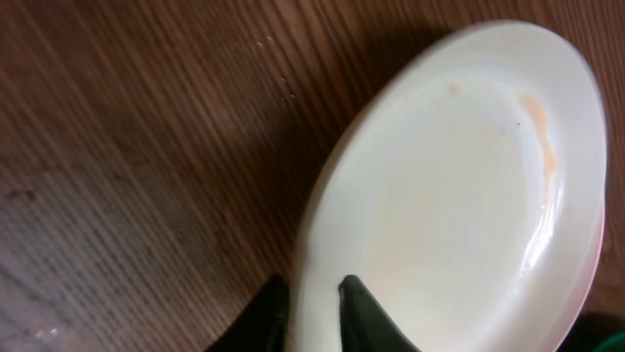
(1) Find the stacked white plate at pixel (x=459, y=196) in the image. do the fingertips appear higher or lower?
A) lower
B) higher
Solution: A) lower
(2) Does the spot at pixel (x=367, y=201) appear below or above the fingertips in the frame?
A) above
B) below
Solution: A) above
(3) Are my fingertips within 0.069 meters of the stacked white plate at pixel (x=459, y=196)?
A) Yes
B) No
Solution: B) No
